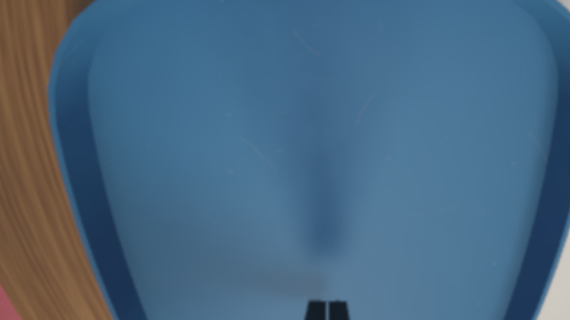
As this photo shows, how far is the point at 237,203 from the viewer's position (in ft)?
0.49

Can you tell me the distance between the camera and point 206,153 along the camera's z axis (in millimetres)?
143

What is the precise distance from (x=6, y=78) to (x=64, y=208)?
6.8cm

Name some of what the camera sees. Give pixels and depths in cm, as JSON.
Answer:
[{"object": "tray", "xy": [323, 185], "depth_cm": 14.5}]

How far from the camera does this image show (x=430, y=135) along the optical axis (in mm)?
134

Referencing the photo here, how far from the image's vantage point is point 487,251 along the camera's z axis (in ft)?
0.50

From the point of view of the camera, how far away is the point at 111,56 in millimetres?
131

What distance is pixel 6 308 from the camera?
112.6 cm

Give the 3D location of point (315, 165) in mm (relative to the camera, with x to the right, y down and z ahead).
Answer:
(11, 2, 142)

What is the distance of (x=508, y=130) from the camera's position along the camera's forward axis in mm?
131

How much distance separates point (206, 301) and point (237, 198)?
0.200ft

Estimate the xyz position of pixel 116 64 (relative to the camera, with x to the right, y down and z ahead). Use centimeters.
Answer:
(-6.5, -3.6, 13.2)

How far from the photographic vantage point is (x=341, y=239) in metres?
0.15
